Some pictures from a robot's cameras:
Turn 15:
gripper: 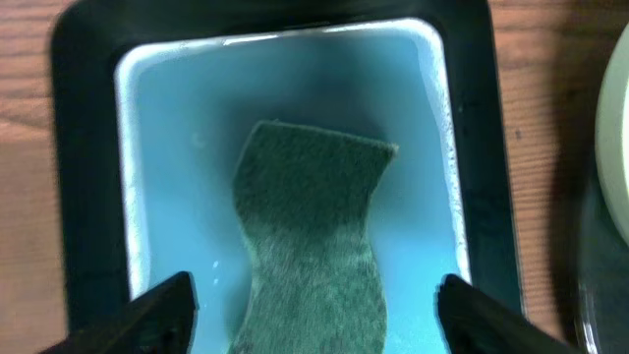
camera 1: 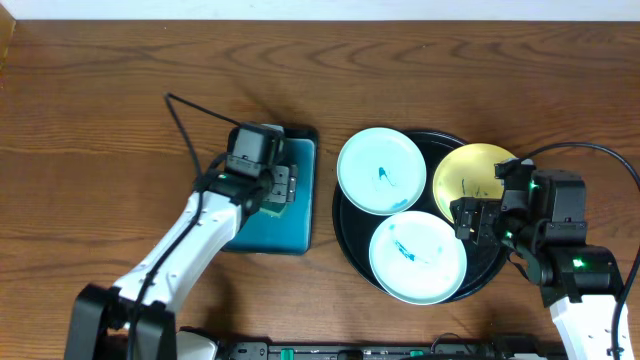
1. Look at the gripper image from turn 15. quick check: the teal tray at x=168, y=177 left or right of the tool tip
left
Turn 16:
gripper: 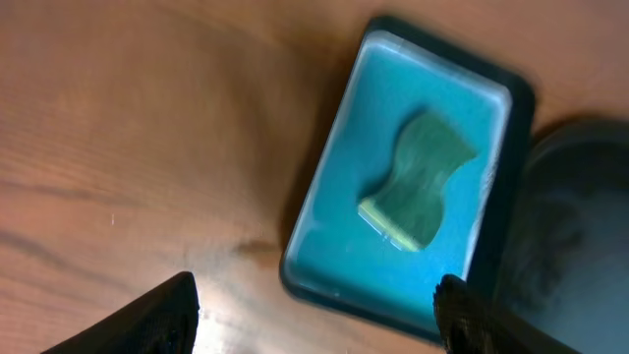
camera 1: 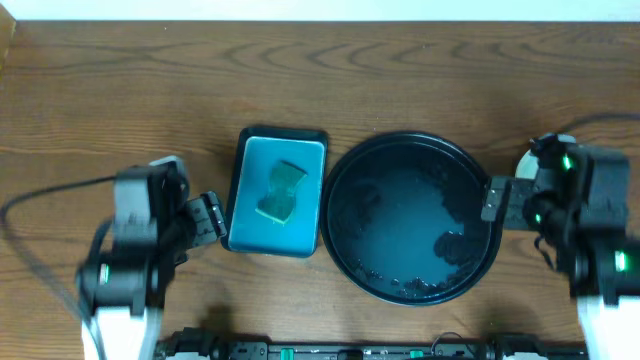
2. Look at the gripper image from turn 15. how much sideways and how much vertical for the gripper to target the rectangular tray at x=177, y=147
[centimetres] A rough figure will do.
left: 8, up: 1
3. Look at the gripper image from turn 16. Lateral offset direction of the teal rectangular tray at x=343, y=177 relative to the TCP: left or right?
right
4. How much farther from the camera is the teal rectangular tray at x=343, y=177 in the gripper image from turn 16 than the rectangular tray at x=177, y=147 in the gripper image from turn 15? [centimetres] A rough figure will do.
13
